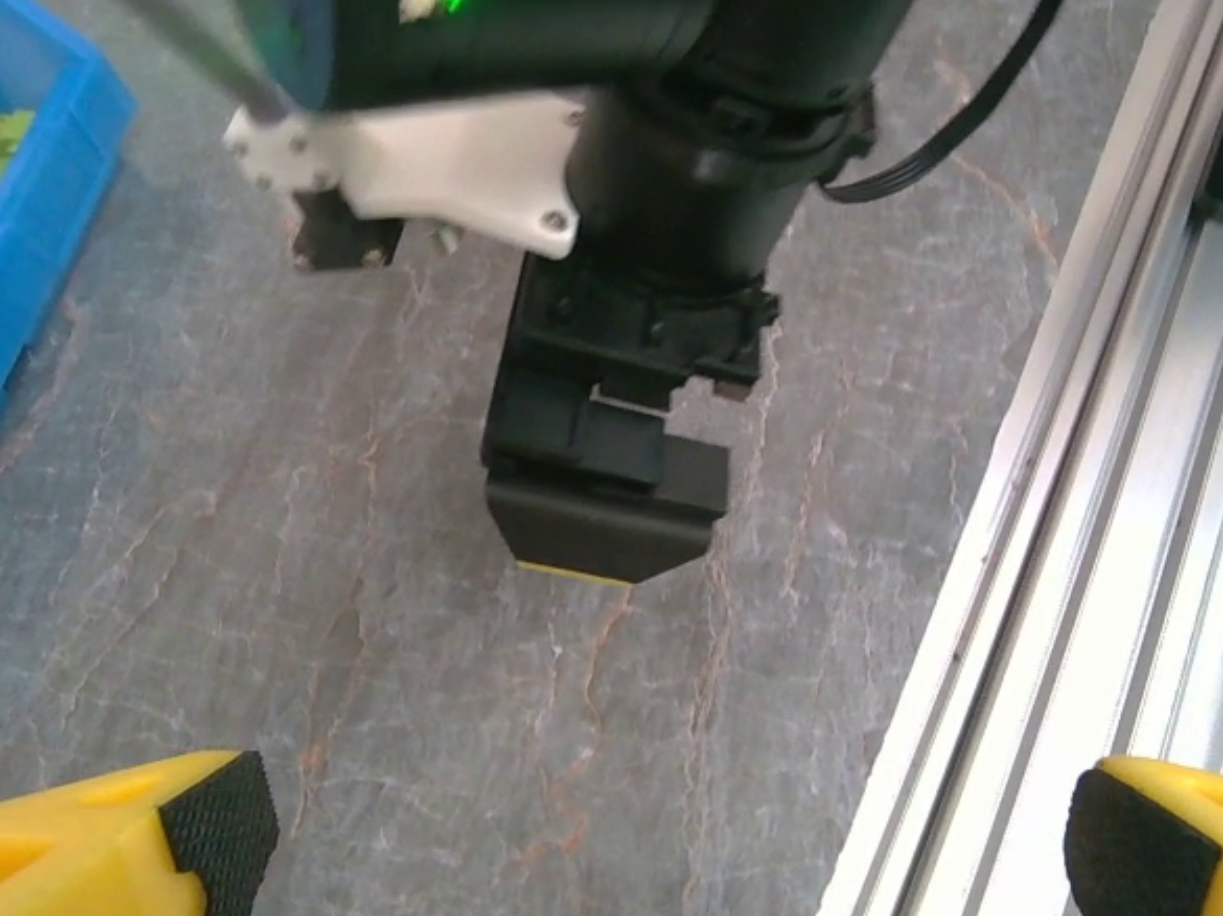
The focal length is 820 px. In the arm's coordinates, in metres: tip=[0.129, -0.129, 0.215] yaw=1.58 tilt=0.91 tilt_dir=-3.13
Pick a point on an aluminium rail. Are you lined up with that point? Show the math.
Aluminium rail: at (1088, 611)
Spot straight below the gripper: (677, 860)
Offset right in the image ≈ 0.160 m
Offset up in the image ≈ 0.087 m
Image right, in the arm's axes = (cos(yaw), sin(yaw)) = (cos(1.58), sin(1.58)) = (-0.009, 1.000)
Image up, in the arm's axes = (-sin(yaw), cos(yaw)) = (-1.000, -0.009)
Move = offset right × image right + offset up × image up = 0.160 × (-0.009, 1.000) + 0.087 × (-1.000, -0.009) = (-0.088, 0.159) m
New position = tip + move = (0.129, -0.129) + (-0.088, 0.159) = (0.041, 0.030) m
Length of the move = √((-0.088)² + 0.159²) = 0.182 m
Lined up (within 0.02 m)? 0.182 ≥ 0.02, so no
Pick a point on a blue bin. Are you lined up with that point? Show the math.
Blue bin: at (53, 172)
Spot straight below the gripper: (677, 860)
Offset right in the image ≈ -0.285 m
Offset up in the image ≈ 0.289 m
Image right, in the arm's axes = (cos(yaw), sin(yaw)) = (cos(1.58), sin(1.58)) = (-0.009, 1.000)
Image up, in the arm's axes = (-sin(yaw), cos(yaw)) = (-1.000, -0.009)
Move = offset right × image right + offset up × image up = -0.285 × (-0.009, 1.000) + 0.289 × (-1.000, -0.009) = (-0.286, -0.288) m
New position = tip + move = (0.129, -0.129) + (-0.286, -0.288) = (-0.157, -0.417) m
Length of the move = √((-0.286)² + (-0.288)²) = 0.406 m
Lined up (within 0.02 m)? 0.406 ≥ 0.02, so no
